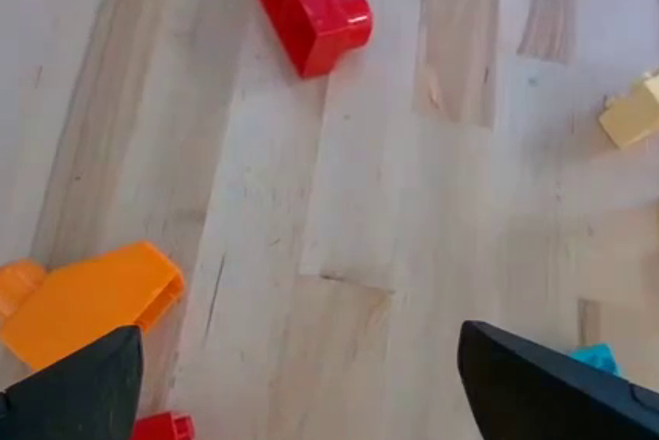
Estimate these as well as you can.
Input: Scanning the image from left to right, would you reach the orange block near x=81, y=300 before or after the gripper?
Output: before
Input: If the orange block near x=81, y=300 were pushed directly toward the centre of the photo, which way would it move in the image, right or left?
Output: right
